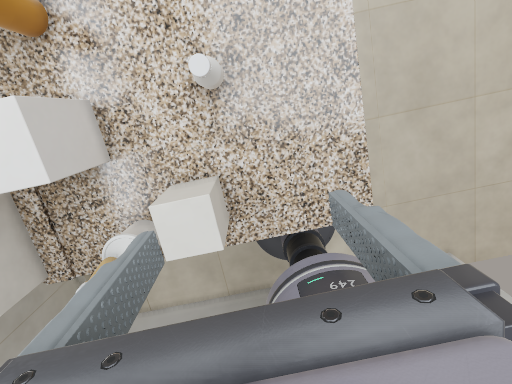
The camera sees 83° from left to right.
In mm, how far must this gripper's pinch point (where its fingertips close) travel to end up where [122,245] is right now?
469

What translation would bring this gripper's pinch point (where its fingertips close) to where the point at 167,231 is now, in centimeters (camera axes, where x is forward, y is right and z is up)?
(33.4, -15.1, -4.8)

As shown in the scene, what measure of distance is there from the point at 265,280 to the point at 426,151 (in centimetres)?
116.4

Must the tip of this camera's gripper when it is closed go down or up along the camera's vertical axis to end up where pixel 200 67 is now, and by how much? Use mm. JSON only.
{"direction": "up", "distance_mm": 219}

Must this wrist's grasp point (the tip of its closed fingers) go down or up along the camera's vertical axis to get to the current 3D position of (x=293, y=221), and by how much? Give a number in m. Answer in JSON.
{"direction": "down", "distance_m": 0.046}

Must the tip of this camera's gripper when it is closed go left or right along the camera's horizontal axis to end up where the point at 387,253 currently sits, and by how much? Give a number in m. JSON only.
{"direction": "right", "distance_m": 0.055}

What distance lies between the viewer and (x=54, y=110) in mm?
482

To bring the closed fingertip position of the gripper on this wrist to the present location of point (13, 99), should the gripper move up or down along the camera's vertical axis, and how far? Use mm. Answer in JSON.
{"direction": "up", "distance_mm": 153}

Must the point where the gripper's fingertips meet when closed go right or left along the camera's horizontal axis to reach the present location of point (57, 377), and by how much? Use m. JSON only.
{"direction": "left", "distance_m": 0.037}

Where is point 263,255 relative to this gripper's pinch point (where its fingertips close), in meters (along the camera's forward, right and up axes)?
(1.527, 0.052, -0.353)

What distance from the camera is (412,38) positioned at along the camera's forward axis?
55.41 inches

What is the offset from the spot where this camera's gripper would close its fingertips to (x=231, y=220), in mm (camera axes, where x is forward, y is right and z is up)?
(491, -50, -43)

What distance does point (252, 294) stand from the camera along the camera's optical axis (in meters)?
1.740

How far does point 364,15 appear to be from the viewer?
1.376 meters

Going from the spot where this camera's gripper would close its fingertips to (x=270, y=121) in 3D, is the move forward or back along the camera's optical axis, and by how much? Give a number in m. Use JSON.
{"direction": "forward", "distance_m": 0.431}

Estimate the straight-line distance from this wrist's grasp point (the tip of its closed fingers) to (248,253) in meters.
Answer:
1.559

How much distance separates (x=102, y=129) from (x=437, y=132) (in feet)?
5.230

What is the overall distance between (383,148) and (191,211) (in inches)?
52.75

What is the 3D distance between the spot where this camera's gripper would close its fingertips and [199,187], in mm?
397

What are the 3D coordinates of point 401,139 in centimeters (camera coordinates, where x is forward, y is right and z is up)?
(154.0, 77.5, 28.0)
